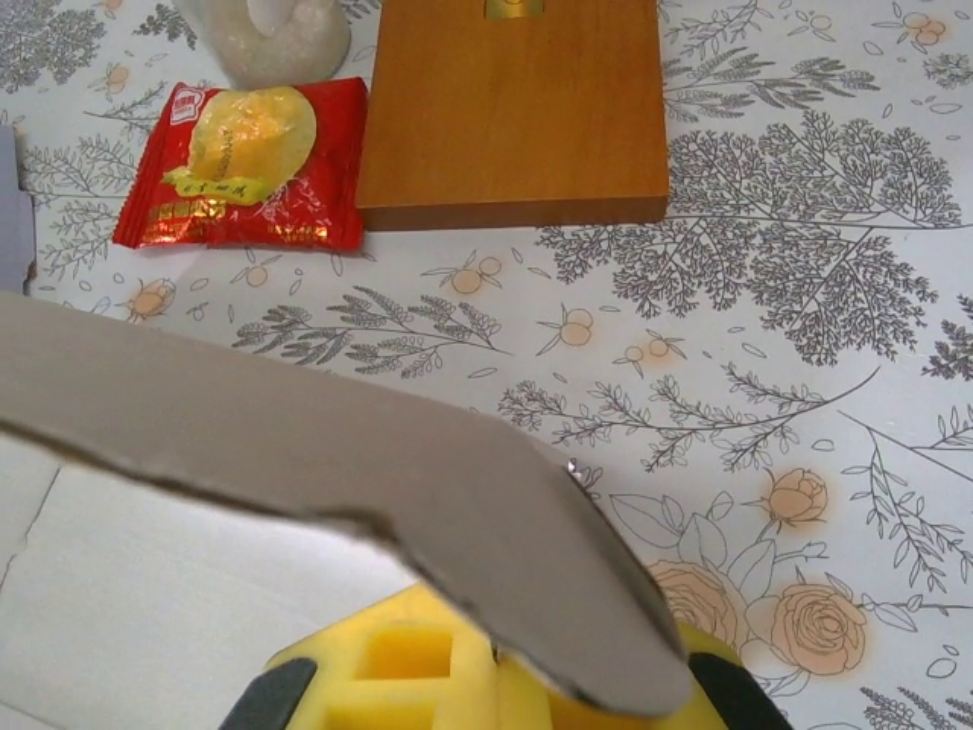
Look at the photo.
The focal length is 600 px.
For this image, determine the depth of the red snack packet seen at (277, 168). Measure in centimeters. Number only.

24.1

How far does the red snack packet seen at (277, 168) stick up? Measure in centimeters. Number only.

2.1

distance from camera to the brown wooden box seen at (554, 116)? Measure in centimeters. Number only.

23.3

